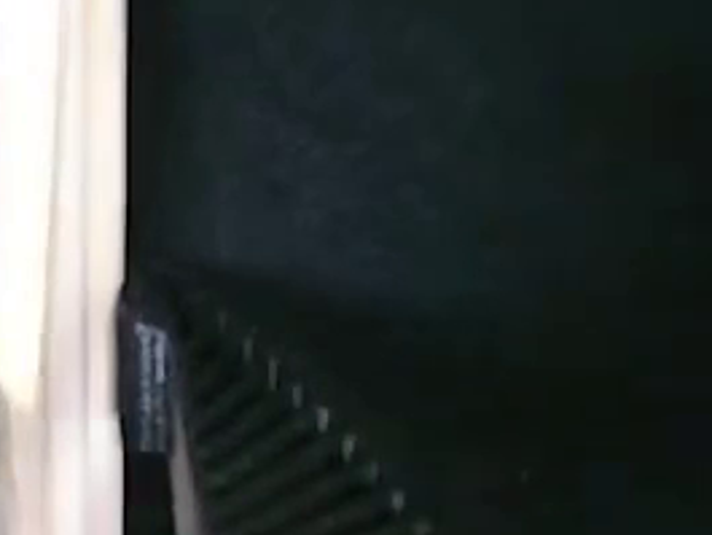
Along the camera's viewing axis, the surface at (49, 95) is 4 in out.
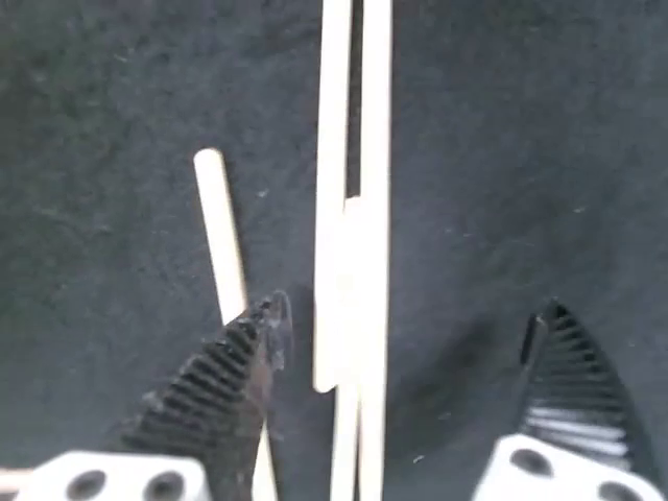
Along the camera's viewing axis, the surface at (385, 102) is 5 in out.
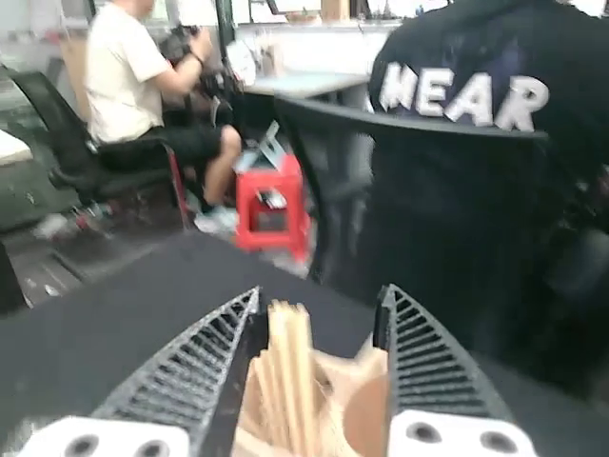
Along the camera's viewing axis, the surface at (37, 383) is 18 in out.
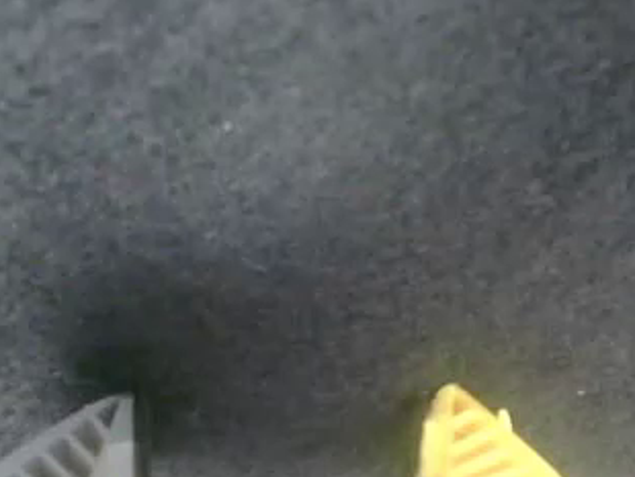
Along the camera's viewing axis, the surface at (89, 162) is 4 in out.
